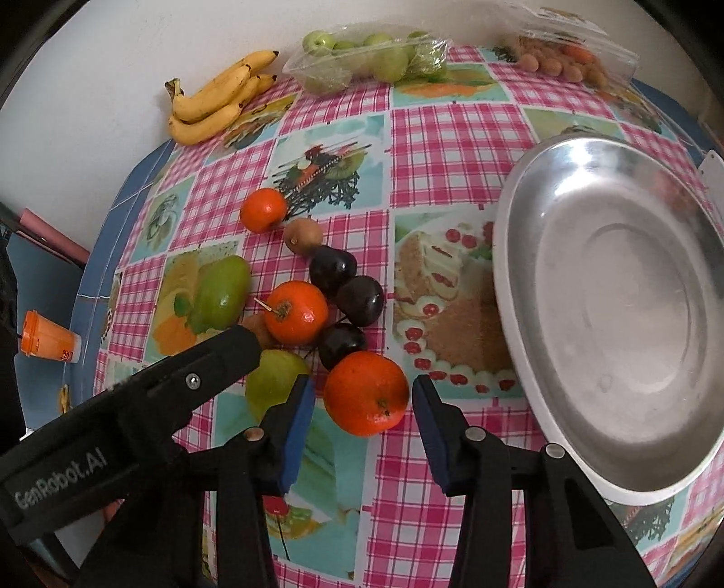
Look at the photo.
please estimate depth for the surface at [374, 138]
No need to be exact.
About 21 cm from the camera.
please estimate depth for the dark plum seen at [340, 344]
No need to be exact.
About 14 cm from the camera.
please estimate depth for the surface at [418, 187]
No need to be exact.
About 18 cm from the camera.
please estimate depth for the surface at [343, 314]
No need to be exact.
About 17 cm from the camera.
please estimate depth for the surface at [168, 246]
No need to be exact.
About 25 cm from the camera.
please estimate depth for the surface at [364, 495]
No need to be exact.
About 13 cm from the camera.
